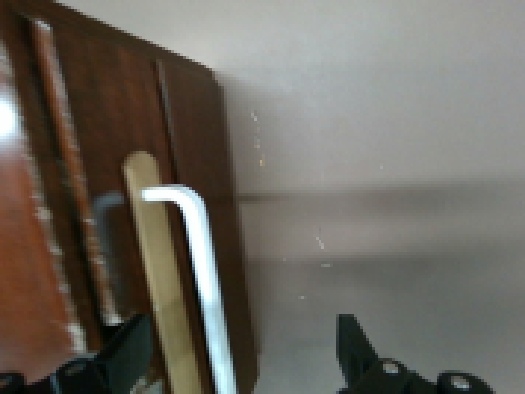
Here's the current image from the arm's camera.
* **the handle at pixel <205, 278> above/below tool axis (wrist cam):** up 1.7 cm
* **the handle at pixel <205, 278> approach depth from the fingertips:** 1.6 cm
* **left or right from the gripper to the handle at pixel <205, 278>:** left
